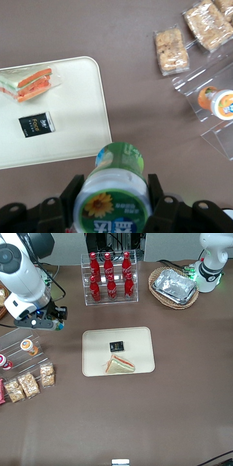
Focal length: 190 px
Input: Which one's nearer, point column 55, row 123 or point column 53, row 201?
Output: Point column 53, row 201 is closer.
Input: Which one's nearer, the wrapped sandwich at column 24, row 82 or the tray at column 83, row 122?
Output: The wrapped sandwich is closer.
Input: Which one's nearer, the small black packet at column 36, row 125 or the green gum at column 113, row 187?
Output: The green gum is closer.
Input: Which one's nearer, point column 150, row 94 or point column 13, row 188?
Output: Point column 150, row 94 is closer.
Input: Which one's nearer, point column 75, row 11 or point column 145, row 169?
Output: Point column 75, row 11 is closer.
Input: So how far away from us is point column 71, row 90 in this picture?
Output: 50 cm or so.
